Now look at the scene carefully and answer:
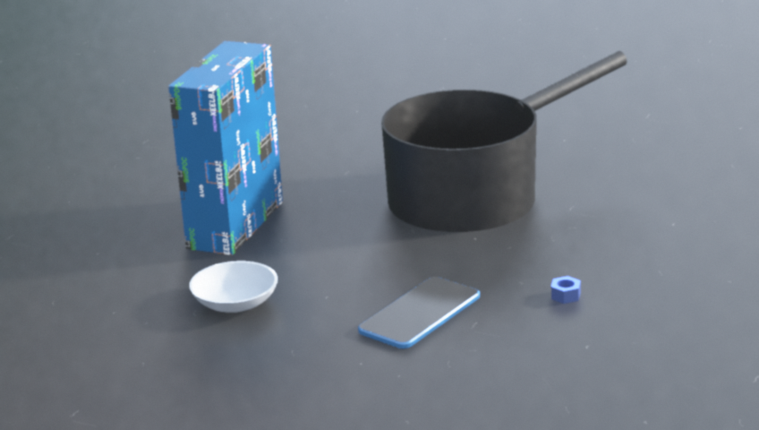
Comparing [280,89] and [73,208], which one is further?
[280,89]

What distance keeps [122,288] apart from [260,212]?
0.225m

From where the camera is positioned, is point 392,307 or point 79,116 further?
point 79,116

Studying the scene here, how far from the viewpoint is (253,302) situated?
2001mm

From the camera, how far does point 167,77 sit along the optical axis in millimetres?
2726

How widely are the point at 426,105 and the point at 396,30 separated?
58.1cm

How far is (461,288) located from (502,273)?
0.072 m

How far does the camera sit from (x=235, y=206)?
2.152 metres

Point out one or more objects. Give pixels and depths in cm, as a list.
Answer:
- bowl [234, 286]: 207.4 cm
- nut [566, 289]: 200.2 cm

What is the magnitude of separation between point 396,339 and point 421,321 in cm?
4.7

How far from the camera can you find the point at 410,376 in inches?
73.95

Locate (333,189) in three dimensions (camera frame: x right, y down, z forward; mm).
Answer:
(-62, -34, 2321)

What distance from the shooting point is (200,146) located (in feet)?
6.909

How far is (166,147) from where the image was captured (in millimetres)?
2476

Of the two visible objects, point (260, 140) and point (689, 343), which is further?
point (260, 140)

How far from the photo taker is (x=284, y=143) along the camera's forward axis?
2.467 meters

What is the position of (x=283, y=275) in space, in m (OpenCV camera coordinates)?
(-0.117, 0.074, 2.105)

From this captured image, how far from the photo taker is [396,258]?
2131 millimetres
